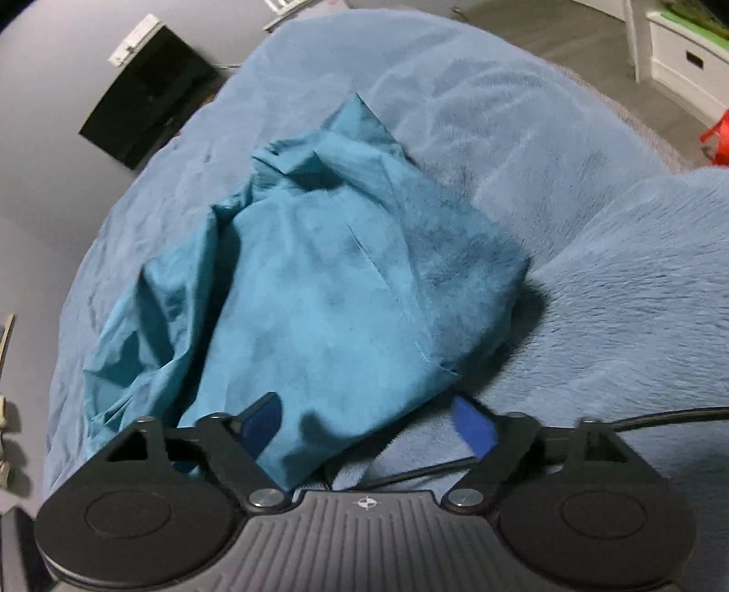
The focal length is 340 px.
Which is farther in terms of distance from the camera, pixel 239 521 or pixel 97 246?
pixel 97 246

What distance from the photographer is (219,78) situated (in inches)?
56.08

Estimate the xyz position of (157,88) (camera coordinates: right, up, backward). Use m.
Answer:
(-1.225, 1.312, -1.304)

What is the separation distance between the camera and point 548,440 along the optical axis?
0.077 m

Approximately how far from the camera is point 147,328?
0.359 meters

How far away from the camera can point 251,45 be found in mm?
1343

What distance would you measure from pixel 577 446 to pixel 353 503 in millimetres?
57

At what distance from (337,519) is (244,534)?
0.056 ft

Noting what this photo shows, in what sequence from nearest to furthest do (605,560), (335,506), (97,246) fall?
1. (605,560)
2. (335,506)
3. (97,246)

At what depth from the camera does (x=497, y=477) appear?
0.210ft

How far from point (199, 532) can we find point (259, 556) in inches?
0.46

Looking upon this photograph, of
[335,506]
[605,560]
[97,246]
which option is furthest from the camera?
[97,246]

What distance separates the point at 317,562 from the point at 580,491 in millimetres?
52

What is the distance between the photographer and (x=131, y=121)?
138.8cm

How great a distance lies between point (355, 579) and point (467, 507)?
26 millimetres

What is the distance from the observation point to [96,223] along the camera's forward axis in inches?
71.99

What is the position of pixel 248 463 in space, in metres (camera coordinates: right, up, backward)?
(-0.028, -0.033, -0.069)

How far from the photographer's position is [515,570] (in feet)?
0.125

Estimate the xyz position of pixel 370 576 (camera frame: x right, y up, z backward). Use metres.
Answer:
(0.000, -0.039, -0.040)

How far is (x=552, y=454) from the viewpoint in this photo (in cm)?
7.4

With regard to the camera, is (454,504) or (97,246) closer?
(454,504)
